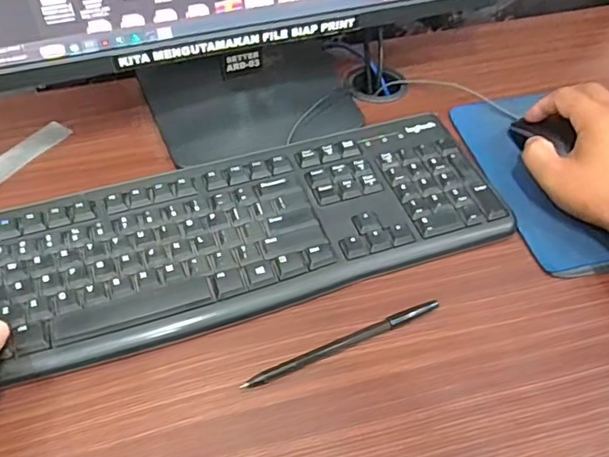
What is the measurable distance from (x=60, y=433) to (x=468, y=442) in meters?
0.26

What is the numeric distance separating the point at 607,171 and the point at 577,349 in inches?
5.31

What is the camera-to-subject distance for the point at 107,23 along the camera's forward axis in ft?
1.44

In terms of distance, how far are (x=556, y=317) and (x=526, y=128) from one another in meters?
0.19

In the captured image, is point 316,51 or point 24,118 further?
point 316,51

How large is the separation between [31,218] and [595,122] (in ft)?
1.45

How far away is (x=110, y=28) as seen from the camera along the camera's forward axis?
0.44 metres

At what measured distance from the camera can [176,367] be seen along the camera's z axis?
365mm

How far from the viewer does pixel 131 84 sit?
0.58 metres

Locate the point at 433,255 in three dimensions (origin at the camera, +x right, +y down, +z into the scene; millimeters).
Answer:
(98, 21, 424)

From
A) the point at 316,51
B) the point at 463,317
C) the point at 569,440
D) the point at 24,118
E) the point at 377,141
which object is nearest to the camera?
the point at 569,440

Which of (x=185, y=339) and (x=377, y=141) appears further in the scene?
(x=377, y=141)

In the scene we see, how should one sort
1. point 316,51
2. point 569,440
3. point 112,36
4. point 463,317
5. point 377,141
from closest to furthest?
point 569,440 → point 463,317 → point 112,36 → point 377,141 → point 316,51

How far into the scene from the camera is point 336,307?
39.5 centimetres

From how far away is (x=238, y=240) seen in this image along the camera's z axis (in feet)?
1.37

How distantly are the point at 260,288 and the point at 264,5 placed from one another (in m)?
0.25

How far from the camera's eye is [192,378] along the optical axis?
0.36 meters

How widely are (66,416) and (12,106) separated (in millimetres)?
364

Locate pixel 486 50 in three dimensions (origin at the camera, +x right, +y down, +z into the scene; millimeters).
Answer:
(222, -217, 695)

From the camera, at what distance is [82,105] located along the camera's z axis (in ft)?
1.84

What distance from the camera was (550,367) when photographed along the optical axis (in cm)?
37.8

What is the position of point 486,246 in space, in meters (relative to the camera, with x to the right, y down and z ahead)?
(0.142, 0.014, 0.436)

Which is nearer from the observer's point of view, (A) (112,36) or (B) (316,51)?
(A) (112,36)
